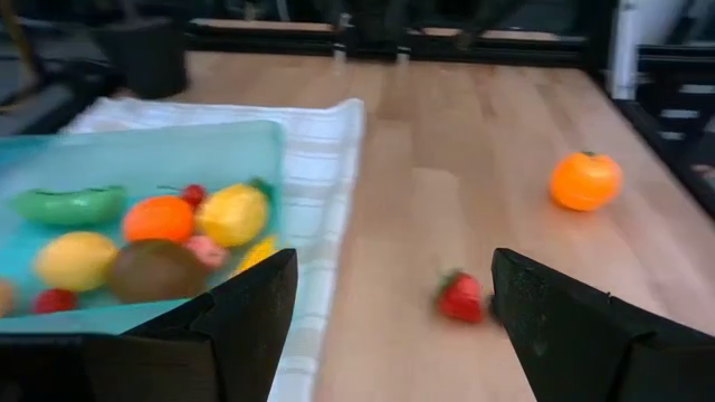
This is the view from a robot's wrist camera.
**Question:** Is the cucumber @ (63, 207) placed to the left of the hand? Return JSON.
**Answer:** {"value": true}

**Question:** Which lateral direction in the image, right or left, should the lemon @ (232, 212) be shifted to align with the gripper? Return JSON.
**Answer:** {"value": "right"}

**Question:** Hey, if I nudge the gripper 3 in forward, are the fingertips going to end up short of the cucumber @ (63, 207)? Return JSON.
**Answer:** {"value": true}

